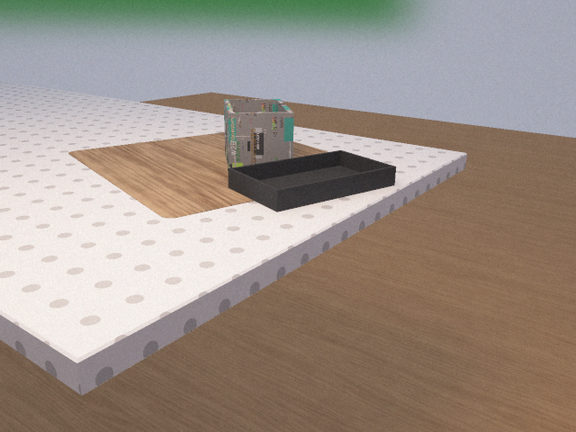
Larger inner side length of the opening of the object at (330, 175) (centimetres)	18 centimeters
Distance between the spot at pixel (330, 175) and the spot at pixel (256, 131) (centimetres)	12 centimeters
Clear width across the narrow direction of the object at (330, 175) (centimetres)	10 centimeters
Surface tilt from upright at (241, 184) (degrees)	0 deg
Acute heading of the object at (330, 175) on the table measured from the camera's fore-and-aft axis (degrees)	54 deg
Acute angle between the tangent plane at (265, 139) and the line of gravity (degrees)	0 deg
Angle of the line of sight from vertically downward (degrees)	70 deg
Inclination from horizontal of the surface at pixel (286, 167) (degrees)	90 deg
